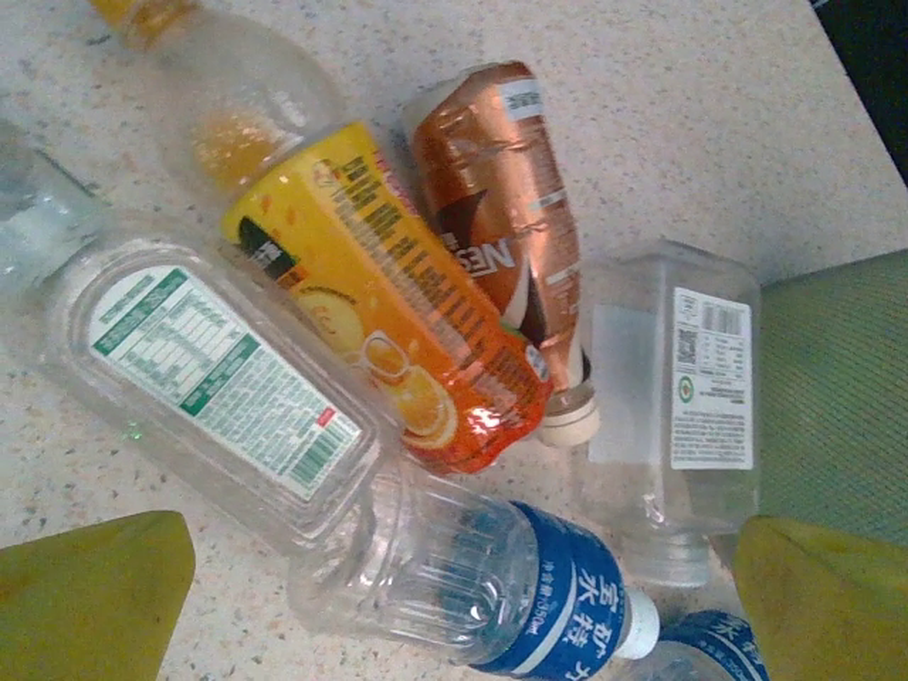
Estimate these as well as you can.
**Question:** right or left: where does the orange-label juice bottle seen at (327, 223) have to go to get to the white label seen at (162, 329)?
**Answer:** left

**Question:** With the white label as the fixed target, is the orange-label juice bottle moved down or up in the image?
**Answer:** down

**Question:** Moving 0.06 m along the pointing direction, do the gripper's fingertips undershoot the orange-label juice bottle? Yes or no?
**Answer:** yes

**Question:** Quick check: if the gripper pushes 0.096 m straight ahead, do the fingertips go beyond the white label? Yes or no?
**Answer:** yes

